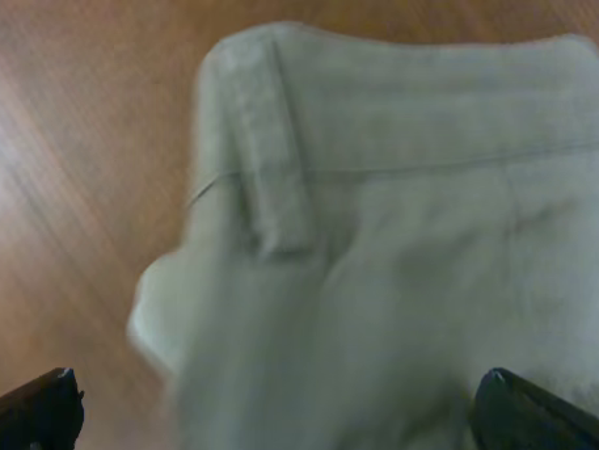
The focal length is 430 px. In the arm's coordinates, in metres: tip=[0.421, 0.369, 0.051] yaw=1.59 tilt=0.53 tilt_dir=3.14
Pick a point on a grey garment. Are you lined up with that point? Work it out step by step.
Grey garment: pixel (443, 230)
Spot straight below the gripper: (276, 348)
Error right in the image ≈ 0.061 m
Error up in the image ≈ 0.043 m
Image right, in the arm's axes = (cos(yaw), sin(yaw)) = (cos(1.59), sin(1.59)) = (-0.019, 1.000)
Image up, in the arm's axes = (-sin(yaw), cos(yaw)) = (-1.000, -0.019)
Move = error right · image right + error up · image up = 0.061 · (-0.019, 1.000) + 0.043 · (-1.000, -0.019) = (-0.044, 0.060) m
Goal = tip + move = (0.421, 0.369) + (-0.044, 0.060) = (0.377, 0.429) m
Length of the move = √((-0.044)² + 0.060²) = 0.074 m
Lined up (within 0.02 m)? 0.074 ≥ 0.02, so no
